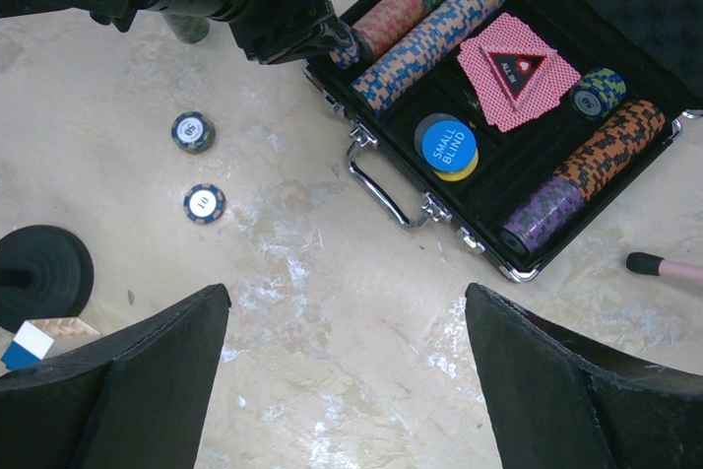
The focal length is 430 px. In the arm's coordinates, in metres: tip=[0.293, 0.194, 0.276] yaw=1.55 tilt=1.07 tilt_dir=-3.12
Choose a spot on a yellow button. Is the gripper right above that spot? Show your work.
Yellow button: at (466, 173)
Going straight down, the gripper lands at: (365, 339)
Offset right in the picture ≈ 0.097 m
Offset up in the picture ≈ 0.151 m
Picture right, in the arm's axes = (cos(yaw), sin(yaw)) = (cos(1.55), sin(1.55)) = (0.021, 1.000)
Picture up, in the arm's axes = (-sin(yaw), cos(yaw)) = (-1.000, 0.021)
Move = offset right * picture right + offset up * picture up = 0.097 * (0.021, 1.000) + 0.151 * (-1.000, 0.021) = (-0.149, 0.100) m
New position = tip + move = (0.293, 0.194) + (-0.149, 0.100) = (0.144, 0.294) m
Length of the move = sqrt((-0.149)^2 + 0.100^2) = 0.179 m
Lined up (within 0.02 m)? 0.179 >= 0.02, so no
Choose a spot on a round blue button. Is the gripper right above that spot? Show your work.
Round blue button: at (447, 145)
Going straight down, the gripper lands at: (365, 339)
Offset right in the picture ≈ 0.079 m
Offset up in the picture ≈ 0.175 m
Picture right, in the arm's axes = (cos(yaw), sin(yaw)) = (cos(1.55), sin(1.55)) = (0.021, 1.000)
Picture up, in the arm's axes = (-sin(yaw), cos(yaw)) = (-1.000, 0.021)
Move = offset right * picture right + offset up * picture up = 0.079 * (0.021, 1.000) + 0.175 * (-1.000, 0.021) = (-0.173, 0.083) m
New position = tip + move = (0.293, 0.194) + (-0.173, 0.083) = (0.120, 0.277) m
Length of the move = sqrt((-0.173)^2 + 0.083^2) = 0.192 m
Lined up (within 0.02 m)? 0.192 >= 0.02, so no
